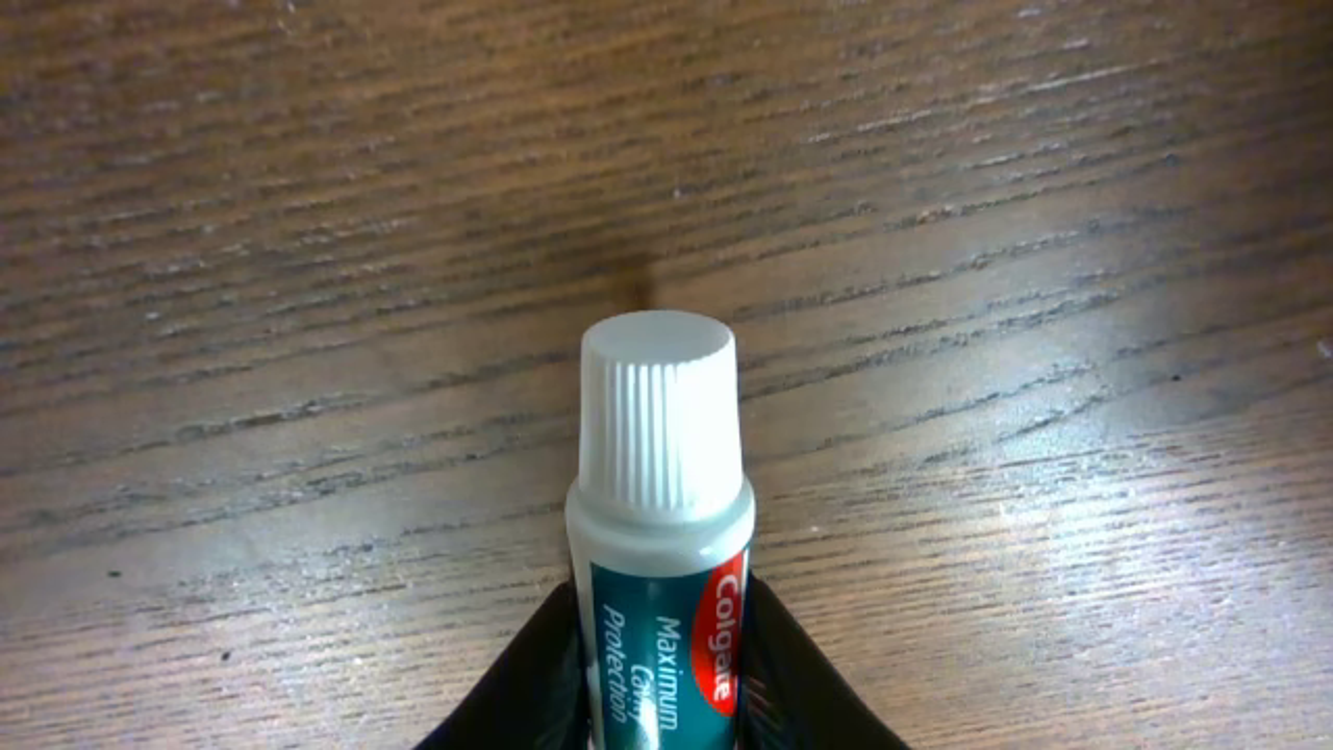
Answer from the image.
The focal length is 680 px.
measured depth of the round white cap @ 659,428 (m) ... 0.066
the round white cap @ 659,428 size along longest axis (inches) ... 0.9
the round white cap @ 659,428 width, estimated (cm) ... 1.6
